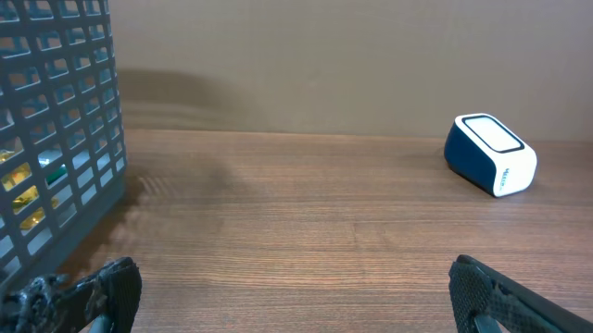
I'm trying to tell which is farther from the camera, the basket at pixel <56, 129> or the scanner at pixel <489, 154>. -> The scanner.
